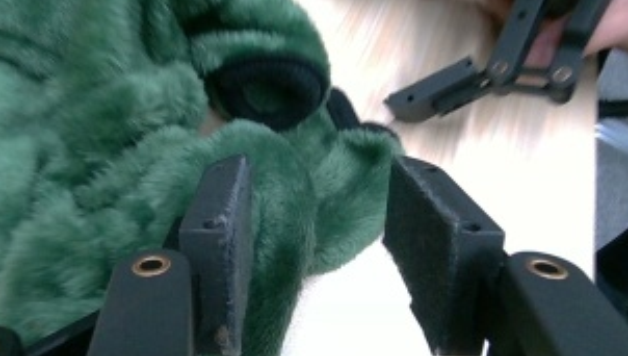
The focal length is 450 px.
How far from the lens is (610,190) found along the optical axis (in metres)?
1.231

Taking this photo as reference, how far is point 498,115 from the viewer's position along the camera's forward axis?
24.3 centimetres

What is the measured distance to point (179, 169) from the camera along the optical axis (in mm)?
107

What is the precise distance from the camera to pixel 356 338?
0.545 ft

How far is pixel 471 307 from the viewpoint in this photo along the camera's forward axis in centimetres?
7.8

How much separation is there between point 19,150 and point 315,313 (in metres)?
0.110

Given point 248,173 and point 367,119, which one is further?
point 367,119

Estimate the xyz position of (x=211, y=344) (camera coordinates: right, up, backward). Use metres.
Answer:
(-0.017, -0.027, -0.073)

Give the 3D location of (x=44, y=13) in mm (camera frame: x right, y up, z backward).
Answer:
(-85, 52, -135)

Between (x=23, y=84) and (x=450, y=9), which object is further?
(x=450, y=9)

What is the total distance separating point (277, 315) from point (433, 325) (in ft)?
0.113

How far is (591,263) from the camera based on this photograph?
21.9 centimetres

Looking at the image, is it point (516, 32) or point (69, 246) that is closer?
point (69, 246)

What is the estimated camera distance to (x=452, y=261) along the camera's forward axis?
7.6cm

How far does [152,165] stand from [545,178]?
0.654 feet

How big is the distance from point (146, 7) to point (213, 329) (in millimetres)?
105

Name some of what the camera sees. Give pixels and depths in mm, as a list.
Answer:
- garment (100,103): 121 mm

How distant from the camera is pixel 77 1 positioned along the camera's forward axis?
13.4 cm
